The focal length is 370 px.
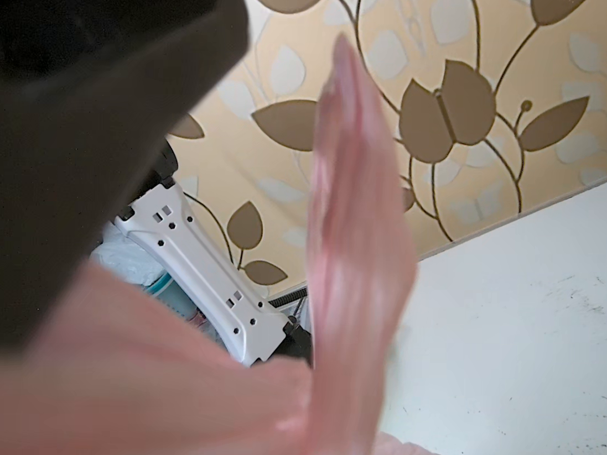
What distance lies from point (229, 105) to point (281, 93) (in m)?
0.090

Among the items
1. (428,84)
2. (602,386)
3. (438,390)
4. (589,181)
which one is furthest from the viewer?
(589,181)

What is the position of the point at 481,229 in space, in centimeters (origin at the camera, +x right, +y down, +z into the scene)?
(33.2, 0.3, 67.7)

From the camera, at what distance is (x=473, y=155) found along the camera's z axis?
0.618 meters

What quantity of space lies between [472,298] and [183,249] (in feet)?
1.268

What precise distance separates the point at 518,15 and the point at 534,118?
150 mm

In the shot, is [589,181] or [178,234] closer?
[178,234]

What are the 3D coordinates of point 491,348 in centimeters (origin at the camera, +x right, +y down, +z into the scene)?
(22.6, 13.5, 43.7)

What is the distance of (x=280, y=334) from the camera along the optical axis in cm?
39.2

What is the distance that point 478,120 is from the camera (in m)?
0.591

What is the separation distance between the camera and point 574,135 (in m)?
0.587

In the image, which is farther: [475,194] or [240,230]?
[240,230]

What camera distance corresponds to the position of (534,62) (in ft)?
1.790

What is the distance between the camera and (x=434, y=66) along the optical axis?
561 millimetres

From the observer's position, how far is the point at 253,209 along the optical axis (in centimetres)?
70.7

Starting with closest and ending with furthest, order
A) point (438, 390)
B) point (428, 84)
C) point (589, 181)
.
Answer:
point (438, 390) → point (428, 84) → point (589, 181)

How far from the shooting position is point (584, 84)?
552mm

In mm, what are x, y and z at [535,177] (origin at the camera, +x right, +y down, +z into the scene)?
(402, -82, 624)

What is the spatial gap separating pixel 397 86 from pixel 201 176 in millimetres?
371

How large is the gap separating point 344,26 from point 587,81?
38.0cm

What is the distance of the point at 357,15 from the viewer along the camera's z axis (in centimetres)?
54.1

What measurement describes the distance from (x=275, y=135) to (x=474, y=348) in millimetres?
427
